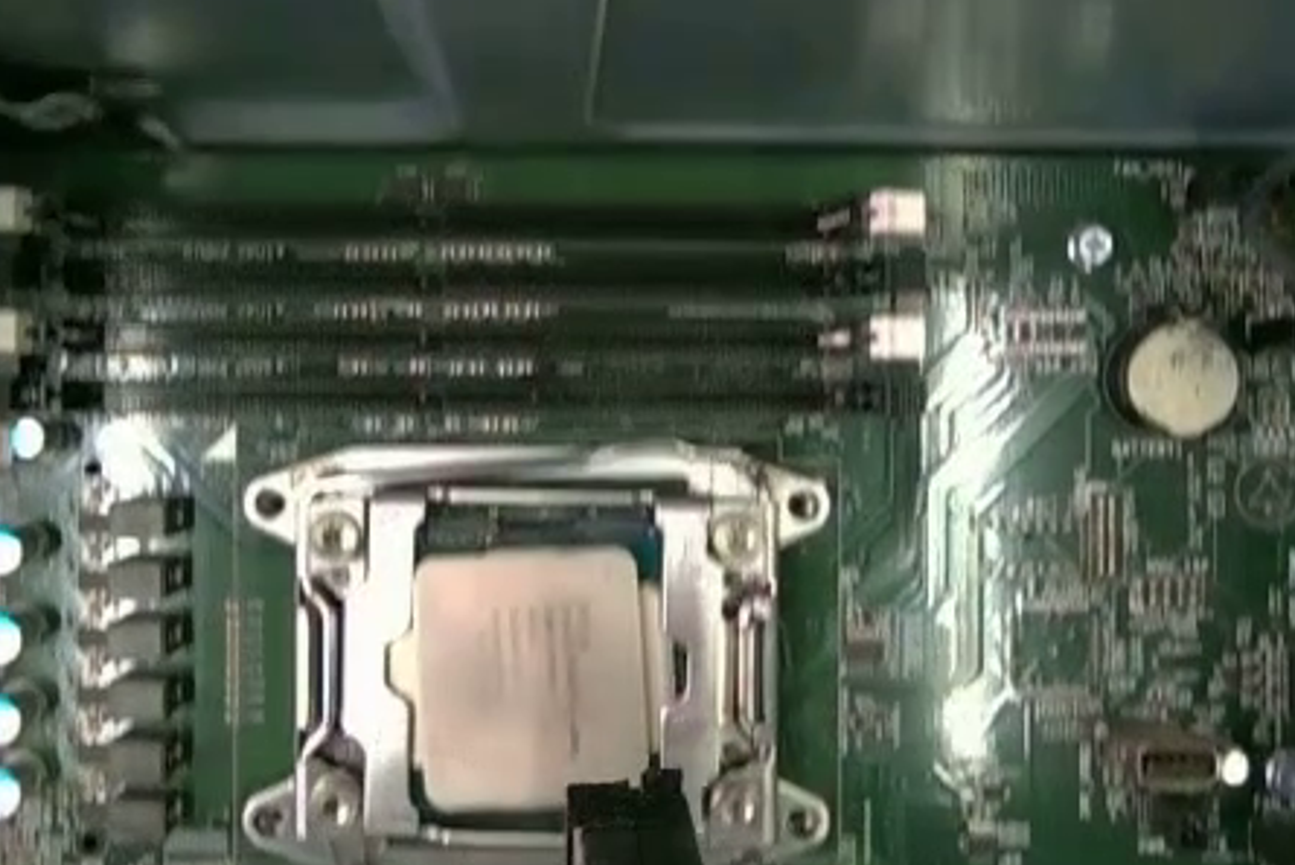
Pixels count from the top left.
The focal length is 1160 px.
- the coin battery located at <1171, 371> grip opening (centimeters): 2
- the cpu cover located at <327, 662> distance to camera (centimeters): 20
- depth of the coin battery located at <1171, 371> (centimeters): 20
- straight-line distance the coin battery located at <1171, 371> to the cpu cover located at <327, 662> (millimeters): 155
